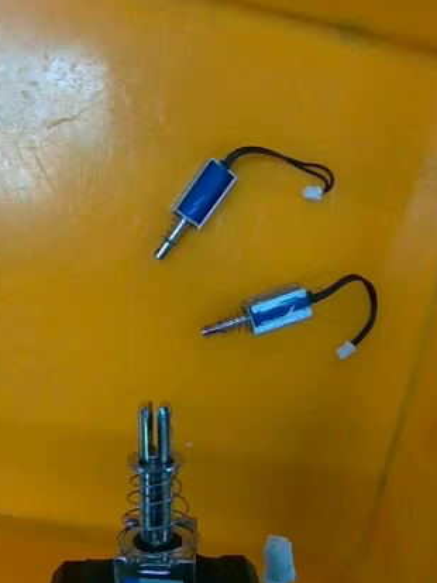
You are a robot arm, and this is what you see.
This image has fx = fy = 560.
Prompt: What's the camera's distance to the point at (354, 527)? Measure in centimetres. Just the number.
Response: 31.3

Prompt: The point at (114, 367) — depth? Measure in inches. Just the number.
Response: 10.8

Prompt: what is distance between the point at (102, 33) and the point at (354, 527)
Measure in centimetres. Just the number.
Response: 28.7

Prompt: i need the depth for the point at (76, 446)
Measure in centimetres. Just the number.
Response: 27.8

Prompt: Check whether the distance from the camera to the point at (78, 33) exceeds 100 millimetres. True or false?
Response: True

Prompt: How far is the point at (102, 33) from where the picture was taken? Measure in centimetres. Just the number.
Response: 25.0

